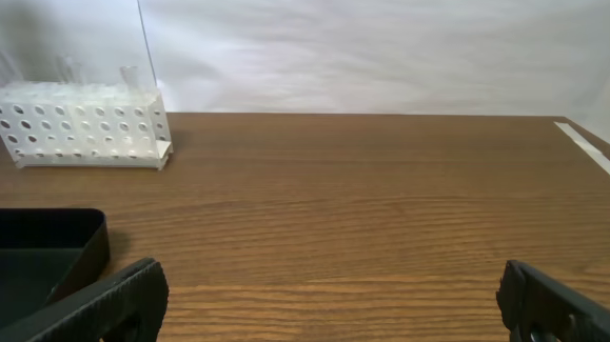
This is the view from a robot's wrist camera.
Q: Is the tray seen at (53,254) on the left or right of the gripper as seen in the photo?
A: Left
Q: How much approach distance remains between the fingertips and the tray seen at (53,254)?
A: Approximately 13.7 centimeters
